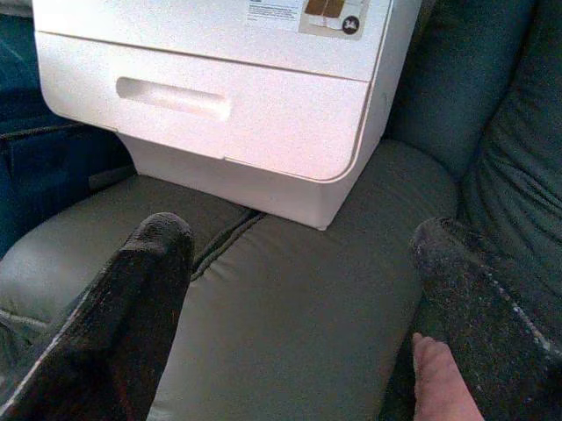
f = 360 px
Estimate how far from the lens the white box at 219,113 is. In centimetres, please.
Maybe 31.0 cm.
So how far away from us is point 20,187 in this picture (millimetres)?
Around 439 mm.
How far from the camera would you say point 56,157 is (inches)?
Somewhere near 18.0 in.
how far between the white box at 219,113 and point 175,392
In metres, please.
They're about 0.233 m apart.
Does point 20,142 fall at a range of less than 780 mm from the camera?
yes
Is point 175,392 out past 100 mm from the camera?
yes
